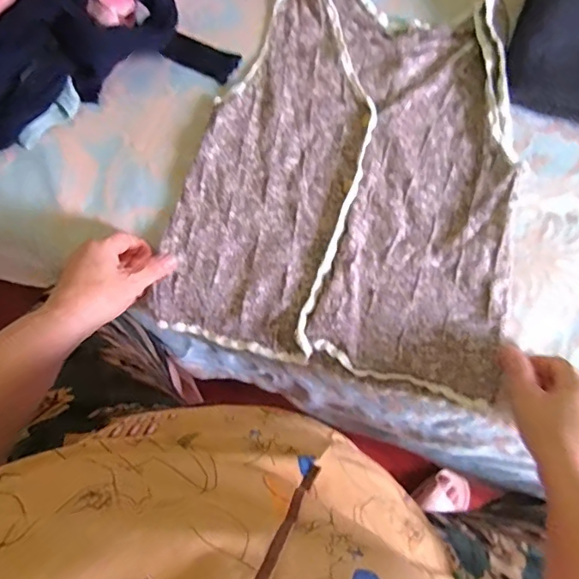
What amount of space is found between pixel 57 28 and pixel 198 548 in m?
0.559

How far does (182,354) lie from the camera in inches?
28.88

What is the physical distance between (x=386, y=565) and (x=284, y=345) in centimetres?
30.6

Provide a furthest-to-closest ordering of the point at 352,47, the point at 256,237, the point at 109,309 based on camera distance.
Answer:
the point at 352,47 → the point at 256,237 → the point at 109,309

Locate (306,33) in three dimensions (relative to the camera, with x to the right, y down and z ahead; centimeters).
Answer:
(2.1, -30.5, 61.3)

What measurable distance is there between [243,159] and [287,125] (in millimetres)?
64

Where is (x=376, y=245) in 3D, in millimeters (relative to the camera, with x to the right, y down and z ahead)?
(92, -46, 534)

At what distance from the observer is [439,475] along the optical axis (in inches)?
40.30

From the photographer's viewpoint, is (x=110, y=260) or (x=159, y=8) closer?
(x=110, y=260)

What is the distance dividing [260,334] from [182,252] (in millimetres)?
123

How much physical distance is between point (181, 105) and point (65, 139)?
0.139 m

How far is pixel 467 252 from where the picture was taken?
0.523 meters

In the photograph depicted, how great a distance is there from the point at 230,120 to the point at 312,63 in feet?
0.401

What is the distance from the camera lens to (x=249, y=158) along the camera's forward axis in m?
0.566

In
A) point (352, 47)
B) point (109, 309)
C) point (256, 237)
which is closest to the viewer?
point (109, 309)

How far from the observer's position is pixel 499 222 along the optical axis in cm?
52.1

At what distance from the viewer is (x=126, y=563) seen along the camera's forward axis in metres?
0.212

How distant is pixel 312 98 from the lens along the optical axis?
0.586 m

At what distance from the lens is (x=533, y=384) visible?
43.2cm

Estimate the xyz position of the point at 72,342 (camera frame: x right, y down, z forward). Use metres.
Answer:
(-0.197, 0.049, 0.459)

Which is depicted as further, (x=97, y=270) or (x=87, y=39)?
(x=87, y=39)

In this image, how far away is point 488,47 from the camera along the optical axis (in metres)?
0.574
